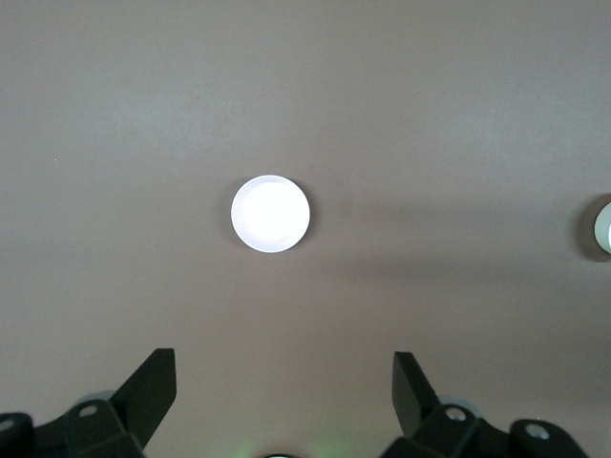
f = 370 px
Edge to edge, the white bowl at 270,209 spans 12 centimeters.
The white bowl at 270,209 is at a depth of 60 centimeters.
